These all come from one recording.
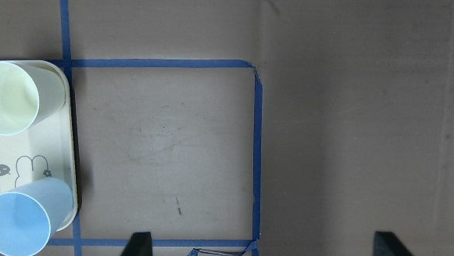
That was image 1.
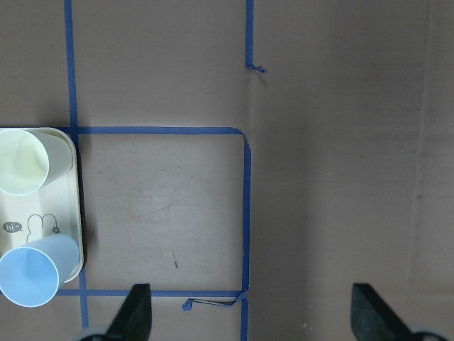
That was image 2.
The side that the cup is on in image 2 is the left.
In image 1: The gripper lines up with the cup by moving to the left.
